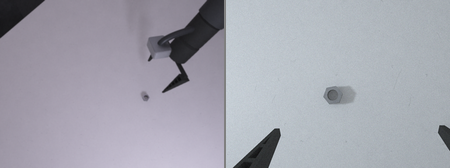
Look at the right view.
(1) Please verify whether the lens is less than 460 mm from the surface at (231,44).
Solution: yes
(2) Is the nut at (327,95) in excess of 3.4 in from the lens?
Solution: yes
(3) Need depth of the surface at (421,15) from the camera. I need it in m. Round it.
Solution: about 0.22 m
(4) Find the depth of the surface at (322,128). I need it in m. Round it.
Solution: about 0.22 m
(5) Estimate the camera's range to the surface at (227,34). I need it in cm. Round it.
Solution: about 24 cm
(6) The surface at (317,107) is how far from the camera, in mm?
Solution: about 218 mm
